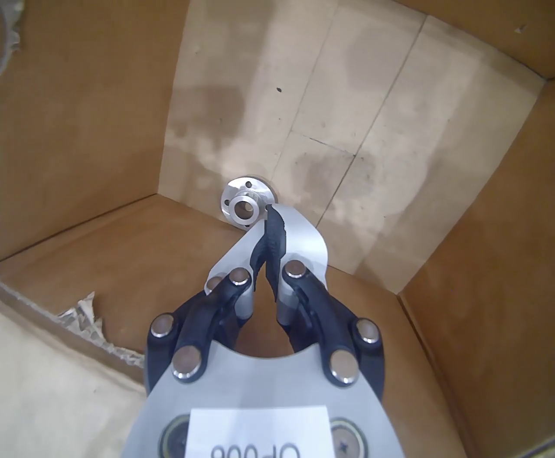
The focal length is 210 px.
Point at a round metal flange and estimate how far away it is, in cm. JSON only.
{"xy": [245, 197], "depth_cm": 19.6}
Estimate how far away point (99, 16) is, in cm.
10.1
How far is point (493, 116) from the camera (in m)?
0.15
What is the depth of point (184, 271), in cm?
15.1
